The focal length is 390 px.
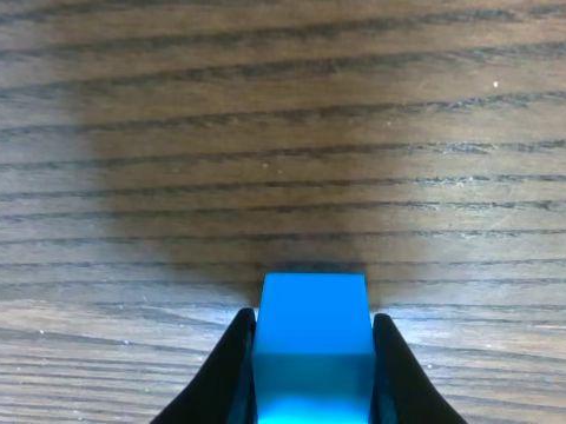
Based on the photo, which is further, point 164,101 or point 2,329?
point 2,329

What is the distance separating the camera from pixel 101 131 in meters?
0.089

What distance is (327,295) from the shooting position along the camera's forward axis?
9.1 centimetres

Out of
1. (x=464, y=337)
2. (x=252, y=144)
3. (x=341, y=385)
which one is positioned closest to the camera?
(x=341, y=385)

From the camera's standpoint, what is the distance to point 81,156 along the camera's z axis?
0.092 metres

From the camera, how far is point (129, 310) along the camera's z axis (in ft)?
0.372

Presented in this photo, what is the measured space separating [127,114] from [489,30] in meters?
0.076

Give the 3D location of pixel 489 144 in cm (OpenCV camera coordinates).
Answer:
(4.6, -1.5, 8.2)

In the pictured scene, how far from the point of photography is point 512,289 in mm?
98

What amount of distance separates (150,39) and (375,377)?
0.264 feet

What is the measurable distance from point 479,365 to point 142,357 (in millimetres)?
105

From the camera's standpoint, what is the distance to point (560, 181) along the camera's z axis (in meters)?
0.084

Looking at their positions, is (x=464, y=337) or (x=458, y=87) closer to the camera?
(x=458, y=87)

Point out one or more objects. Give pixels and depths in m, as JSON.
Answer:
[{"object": "blue cube", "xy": [314, 310], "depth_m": 0.085}]

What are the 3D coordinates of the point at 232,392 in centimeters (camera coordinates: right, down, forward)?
(-0.8, 2.9, 6.3)

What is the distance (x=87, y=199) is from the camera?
98 millimetres

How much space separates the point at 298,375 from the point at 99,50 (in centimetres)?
7.6

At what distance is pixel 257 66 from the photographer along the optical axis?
0.258ft
